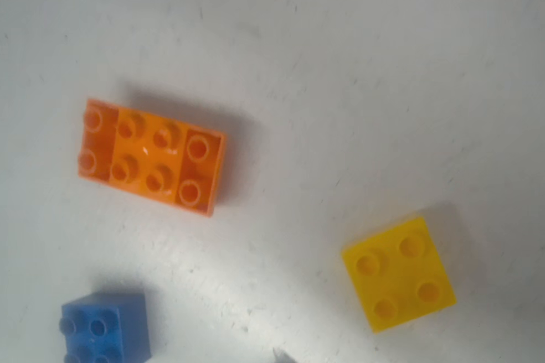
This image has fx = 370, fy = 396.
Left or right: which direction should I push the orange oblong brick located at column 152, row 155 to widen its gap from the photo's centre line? left
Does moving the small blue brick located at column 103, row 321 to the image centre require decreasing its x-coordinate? no
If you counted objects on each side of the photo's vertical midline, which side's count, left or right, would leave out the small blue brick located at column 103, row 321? right
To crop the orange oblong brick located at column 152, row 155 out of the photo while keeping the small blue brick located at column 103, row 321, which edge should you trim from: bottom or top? top
